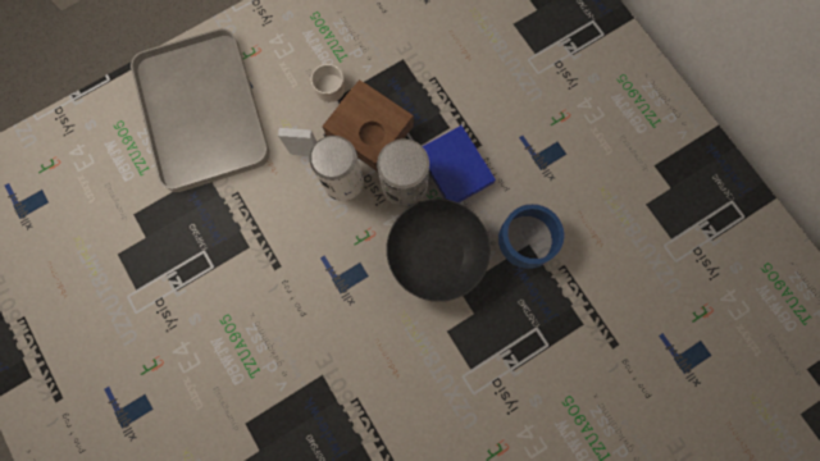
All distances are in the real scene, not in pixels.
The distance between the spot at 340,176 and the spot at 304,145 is 12 cm.
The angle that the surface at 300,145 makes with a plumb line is 0 degrees.
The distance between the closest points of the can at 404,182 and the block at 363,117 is 1 cm.
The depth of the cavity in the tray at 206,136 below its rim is 2 cm.
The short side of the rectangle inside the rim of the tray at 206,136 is 17 cm.
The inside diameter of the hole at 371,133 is 4 cm.
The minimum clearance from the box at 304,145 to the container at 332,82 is 8 cm.
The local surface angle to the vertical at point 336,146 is 90 degrees.
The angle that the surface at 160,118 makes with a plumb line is 90 degrees.
